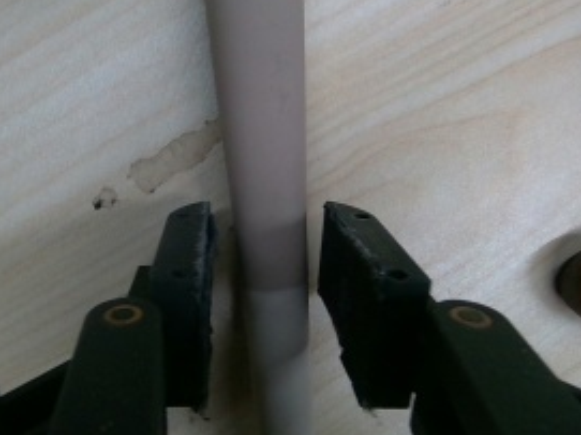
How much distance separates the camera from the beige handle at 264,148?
Looks like 85 millimetres.
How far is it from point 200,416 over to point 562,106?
approx 120 millimetres
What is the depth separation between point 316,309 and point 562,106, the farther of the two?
It's 23 millimetres farther away.
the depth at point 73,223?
Maybe 108 millimetres.
